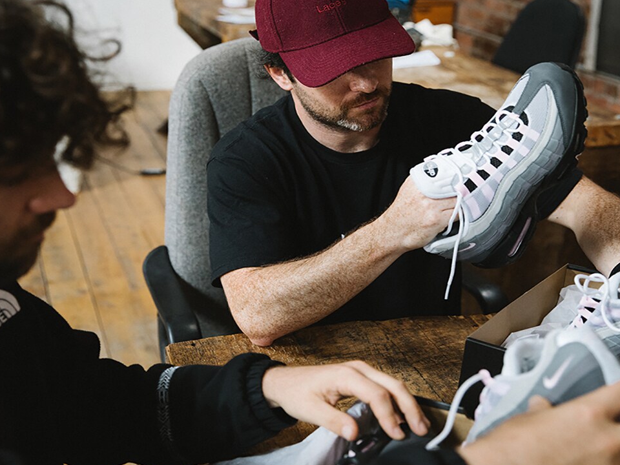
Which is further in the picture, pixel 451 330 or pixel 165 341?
pixel 165 341

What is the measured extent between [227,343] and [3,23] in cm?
57

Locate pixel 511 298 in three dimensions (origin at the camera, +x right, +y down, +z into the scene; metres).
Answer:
(0.55, 0.18, 2.07)

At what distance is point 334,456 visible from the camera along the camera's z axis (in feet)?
2.42

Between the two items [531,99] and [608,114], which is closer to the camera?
[531,99]

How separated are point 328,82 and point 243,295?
0.37 meters

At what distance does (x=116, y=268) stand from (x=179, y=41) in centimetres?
257

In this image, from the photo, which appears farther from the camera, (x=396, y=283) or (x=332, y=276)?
(x=396, y=283)

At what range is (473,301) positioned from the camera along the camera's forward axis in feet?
6.91

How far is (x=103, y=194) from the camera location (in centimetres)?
365

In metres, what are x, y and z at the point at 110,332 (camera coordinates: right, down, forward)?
(-0.65, 0.33, 2.45)

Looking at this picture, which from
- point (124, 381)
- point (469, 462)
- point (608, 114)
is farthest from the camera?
point (608, 114)

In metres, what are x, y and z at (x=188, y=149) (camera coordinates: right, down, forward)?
(-0.23, -0.15, 1.40)

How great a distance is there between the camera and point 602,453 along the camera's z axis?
0.58 metres

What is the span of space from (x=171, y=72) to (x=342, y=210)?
13.5 ft

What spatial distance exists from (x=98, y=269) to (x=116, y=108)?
2.16 metres

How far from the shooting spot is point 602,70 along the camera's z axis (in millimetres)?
3969

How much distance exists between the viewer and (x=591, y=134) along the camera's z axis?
6.85 ft

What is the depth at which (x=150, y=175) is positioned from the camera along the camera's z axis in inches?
152

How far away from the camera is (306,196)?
1316 millimetres

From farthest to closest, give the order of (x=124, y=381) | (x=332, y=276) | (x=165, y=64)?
(x=165, y=64) → (x=332, y=276) → (x=124, y=381)

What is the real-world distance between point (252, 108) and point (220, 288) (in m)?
0.36

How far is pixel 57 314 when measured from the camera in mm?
942
